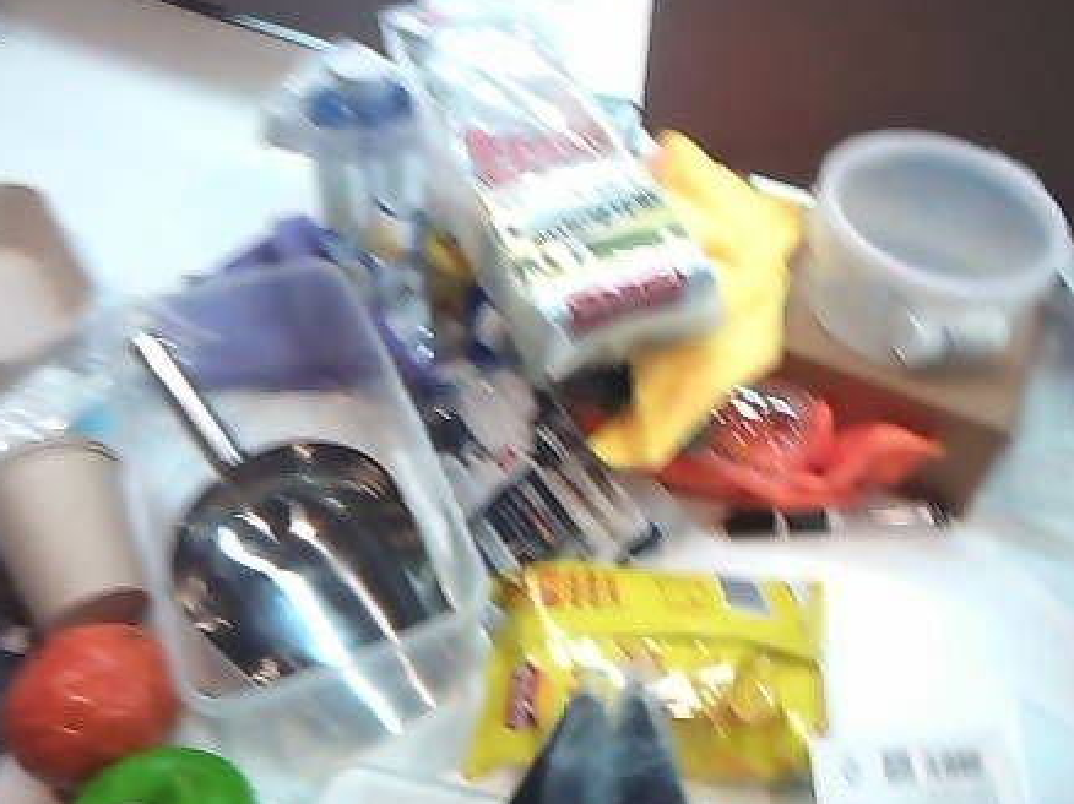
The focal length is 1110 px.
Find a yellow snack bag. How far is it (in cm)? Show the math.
Location: (727, 648)
Endpoints: (488, 668), (819, 674)
Size in the image = sqrt((819 - 488)^2 + (674 - 668)^2) = 331 px
True size ≈ 17.3 cm
Depth = focal length * true size / size in the image = 1110 * 17.3 / 331 = 58.0 cm
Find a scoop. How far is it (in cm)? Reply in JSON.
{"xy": [302, 562], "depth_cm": 60.7}
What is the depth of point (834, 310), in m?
0.702
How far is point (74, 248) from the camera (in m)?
0.758
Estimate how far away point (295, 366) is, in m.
0.742
